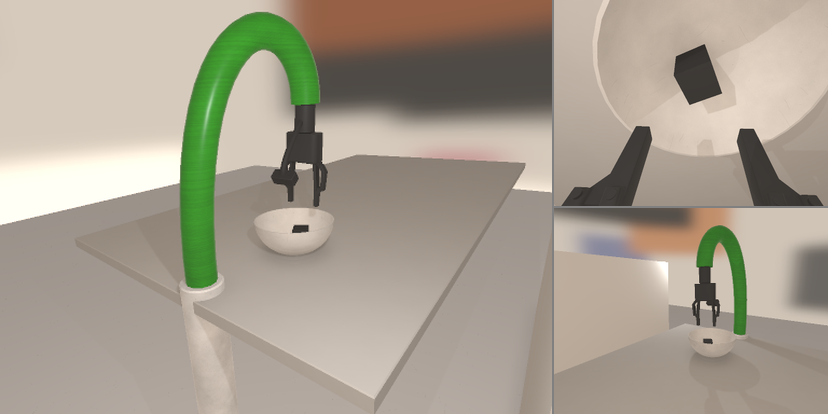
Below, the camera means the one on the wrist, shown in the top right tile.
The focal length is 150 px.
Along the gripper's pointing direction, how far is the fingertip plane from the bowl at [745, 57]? 11.7 cm in the pointing direction.
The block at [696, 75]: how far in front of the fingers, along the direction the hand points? Roughly 6.3 cm ahead of the tips.
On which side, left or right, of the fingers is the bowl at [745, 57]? I'm going with right.
